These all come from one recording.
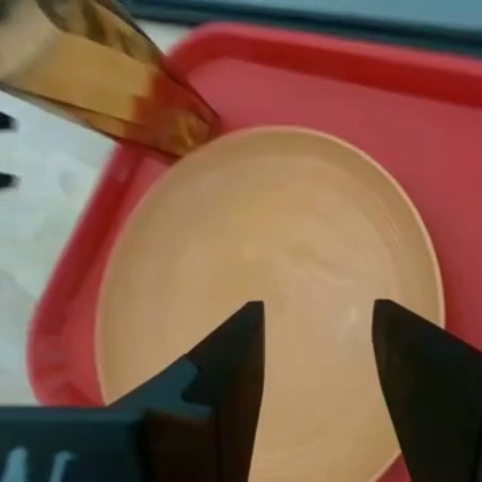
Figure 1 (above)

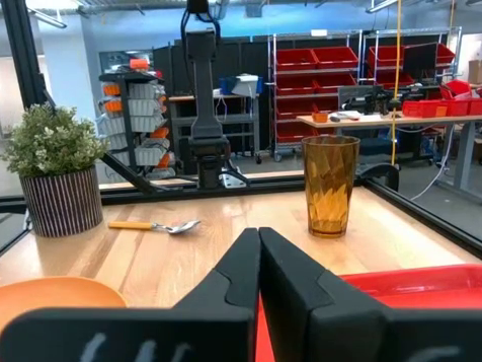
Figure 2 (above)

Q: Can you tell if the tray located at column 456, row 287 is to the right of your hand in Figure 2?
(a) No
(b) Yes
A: b
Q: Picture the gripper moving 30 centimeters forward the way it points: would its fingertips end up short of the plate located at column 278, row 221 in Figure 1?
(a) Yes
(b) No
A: b
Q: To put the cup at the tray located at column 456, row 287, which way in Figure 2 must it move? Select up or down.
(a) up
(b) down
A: b
